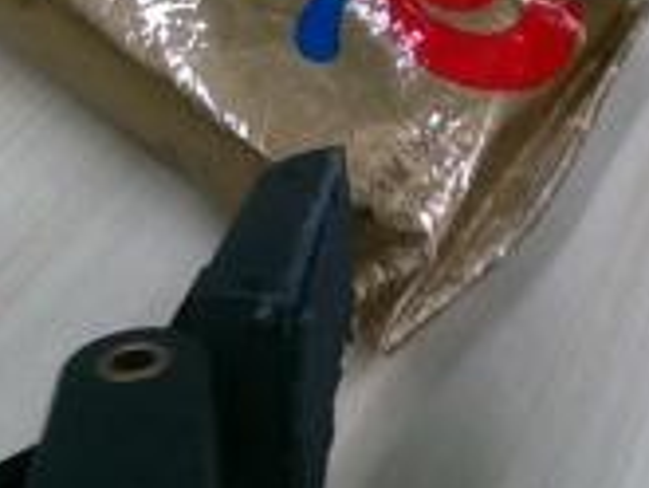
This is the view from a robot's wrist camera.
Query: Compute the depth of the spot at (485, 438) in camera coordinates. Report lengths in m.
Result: 0.142
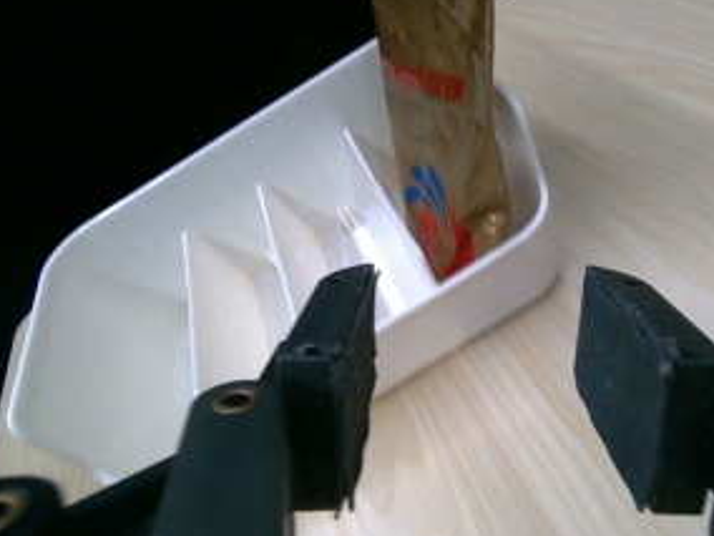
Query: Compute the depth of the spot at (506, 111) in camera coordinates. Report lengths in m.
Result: 0.225
